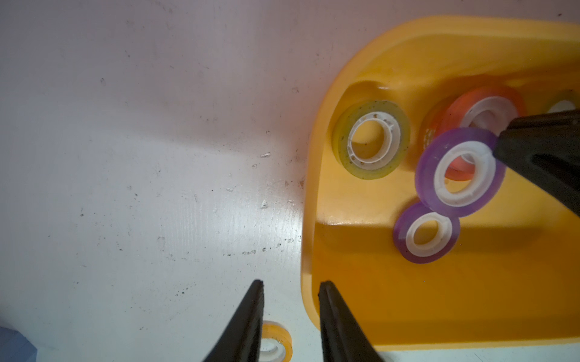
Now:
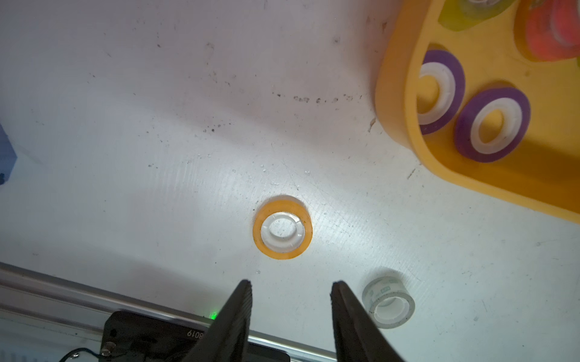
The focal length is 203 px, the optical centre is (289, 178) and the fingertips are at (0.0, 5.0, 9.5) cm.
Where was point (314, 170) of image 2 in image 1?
[278, 297]
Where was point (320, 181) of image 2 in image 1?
[287, 304]
